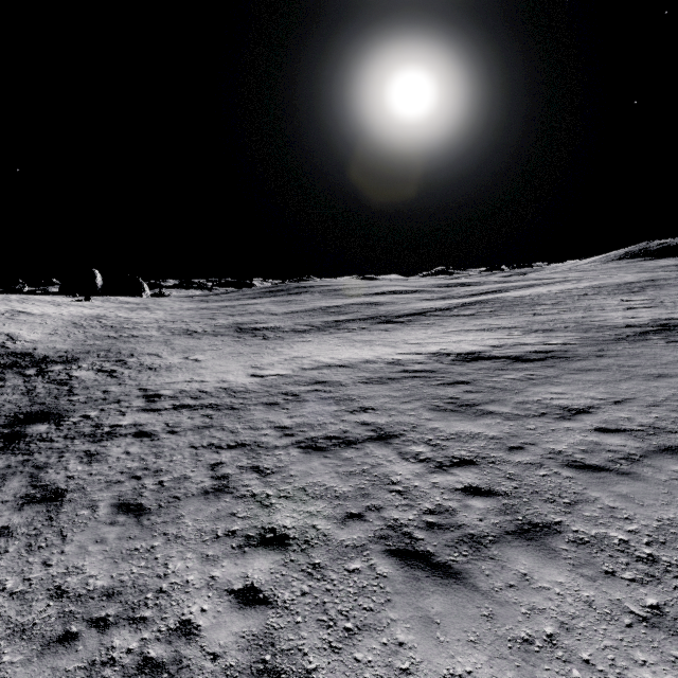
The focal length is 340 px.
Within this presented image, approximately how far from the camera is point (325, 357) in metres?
20.0

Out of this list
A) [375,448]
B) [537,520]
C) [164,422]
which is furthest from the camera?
[164,422]

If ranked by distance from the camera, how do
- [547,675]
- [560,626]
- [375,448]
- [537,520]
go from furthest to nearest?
[375,448], [537,520], [560,626], [547,675]

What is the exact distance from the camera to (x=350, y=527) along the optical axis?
571 centimetres

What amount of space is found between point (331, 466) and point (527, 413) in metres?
5.67

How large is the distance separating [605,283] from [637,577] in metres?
40.2

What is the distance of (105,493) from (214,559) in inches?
158

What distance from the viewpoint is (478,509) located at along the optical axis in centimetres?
577

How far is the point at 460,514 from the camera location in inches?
224

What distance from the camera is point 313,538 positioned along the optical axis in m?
5.54

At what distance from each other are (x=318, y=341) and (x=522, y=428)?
18.6 metres

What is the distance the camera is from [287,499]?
6.66 meters

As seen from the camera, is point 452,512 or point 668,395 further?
point 668,395

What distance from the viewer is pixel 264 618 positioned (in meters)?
4.27

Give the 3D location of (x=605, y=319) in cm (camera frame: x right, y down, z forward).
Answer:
(1522, -112, 1936)

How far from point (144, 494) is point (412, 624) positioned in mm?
6130

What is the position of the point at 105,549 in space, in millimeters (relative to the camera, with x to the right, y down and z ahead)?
(-4002, 3603, 5809)

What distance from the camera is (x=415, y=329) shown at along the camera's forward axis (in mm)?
26172

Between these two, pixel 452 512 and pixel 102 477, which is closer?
pixel 452 512

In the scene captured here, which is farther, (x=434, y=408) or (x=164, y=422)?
(x=164, y=422)

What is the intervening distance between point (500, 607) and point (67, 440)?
12.9 m

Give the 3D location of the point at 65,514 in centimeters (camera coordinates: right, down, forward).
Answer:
(-563, 360, 697)

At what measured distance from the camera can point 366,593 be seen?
4.45 metres
